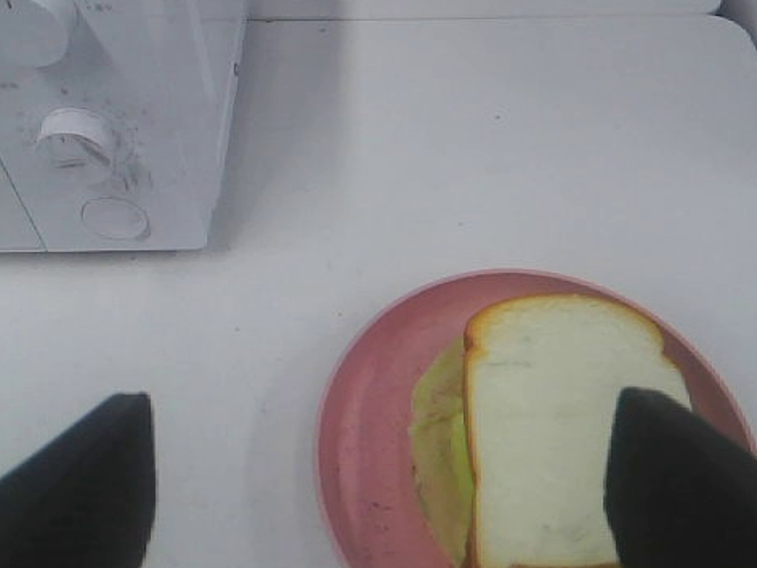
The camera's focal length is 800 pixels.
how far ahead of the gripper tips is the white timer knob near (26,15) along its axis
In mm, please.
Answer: Around 236 mm to go.
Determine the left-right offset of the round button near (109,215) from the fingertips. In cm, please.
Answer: 14.3 cm left, approximately.
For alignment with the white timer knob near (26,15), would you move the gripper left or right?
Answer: Left, judging by the image.
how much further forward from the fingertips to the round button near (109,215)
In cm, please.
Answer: Around 32.1 cm to go.
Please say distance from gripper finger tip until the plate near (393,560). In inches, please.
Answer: About 10.9 in straight-line.
